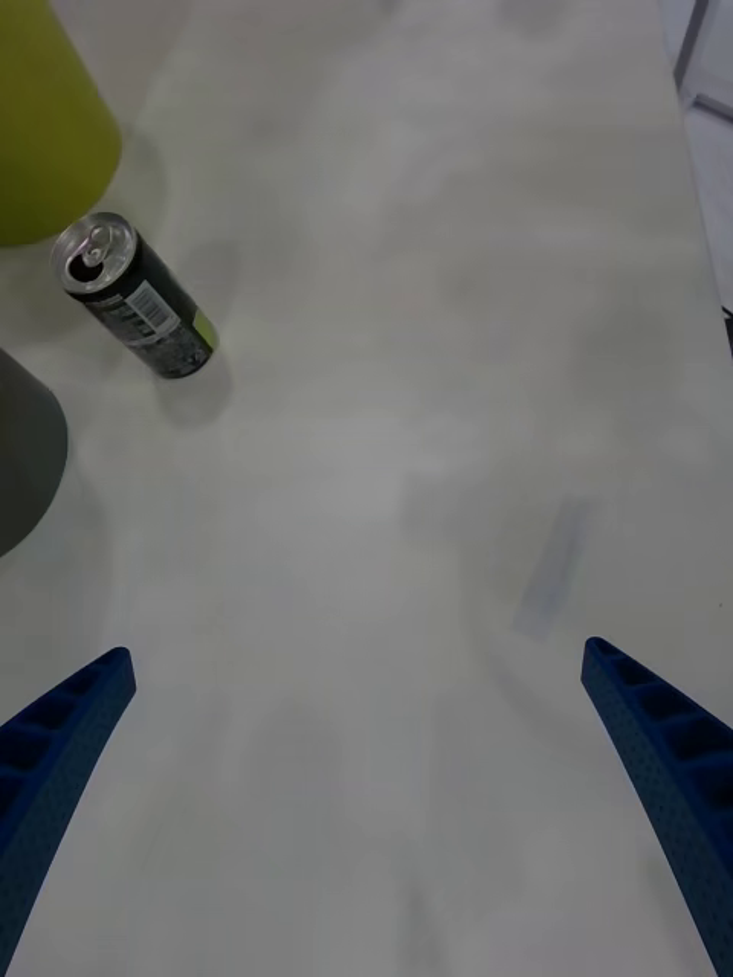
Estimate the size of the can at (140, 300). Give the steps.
Physical size ≈ 11.1 cm
Edge pixels: (67, 228), (204, 364)
Apparent size = √((204 - 67)² + (364 - 228)²) = 193 px
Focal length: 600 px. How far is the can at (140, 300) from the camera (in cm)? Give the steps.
Distance from the camera = focal length × physical size / apparent size = 600 × 11.1 / 193 = 34.5 cm
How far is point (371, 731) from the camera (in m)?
0.320
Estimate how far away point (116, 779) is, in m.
0.342
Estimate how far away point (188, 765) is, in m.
0.335
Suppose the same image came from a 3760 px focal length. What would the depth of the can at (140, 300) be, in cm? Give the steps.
Distance from the camera = focal length × physical size / apparent size = 3760 × 11.1 / 193 = 216.2 cm
